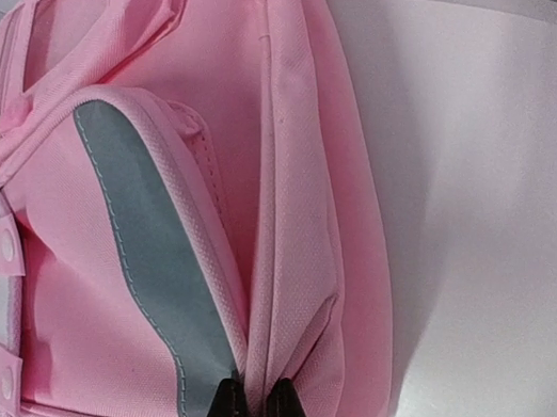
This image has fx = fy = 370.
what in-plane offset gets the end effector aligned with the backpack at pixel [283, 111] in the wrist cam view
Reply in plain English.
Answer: The lateral and vertical move bringing the gripper in line with the backpack at pixel [283, 111] is 0.004 m right and 0.066 m up.
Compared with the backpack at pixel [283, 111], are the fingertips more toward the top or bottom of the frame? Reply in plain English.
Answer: The fingertips are nearer the bottom of the frame than the backpack at pixel [283, 111].
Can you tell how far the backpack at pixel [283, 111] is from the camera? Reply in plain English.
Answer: The backpack at pixel [283, 111] sits 0.108 m from the camera.
